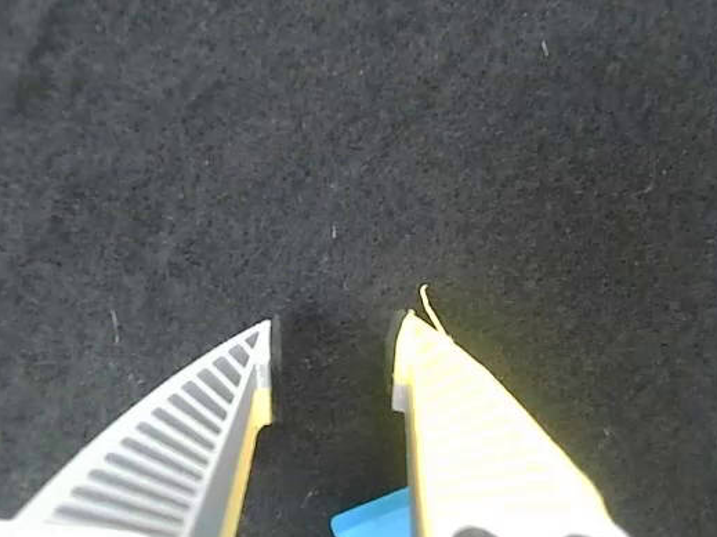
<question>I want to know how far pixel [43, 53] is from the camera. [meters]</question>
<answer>0.111</answer>
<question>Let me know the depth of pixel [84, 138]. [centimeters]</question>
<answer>11.5</answer>
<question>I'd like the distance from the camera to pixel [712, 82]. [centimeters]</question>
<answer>13.7</answer>
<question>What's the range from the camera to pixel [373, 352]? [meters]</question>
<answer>0.132</answer>
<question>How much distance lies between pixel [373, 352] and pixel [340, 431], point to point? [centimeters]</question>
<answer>1.8</answer>
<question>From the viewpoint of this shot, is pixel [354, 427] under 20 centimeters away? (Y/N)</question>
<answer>Y</answer>
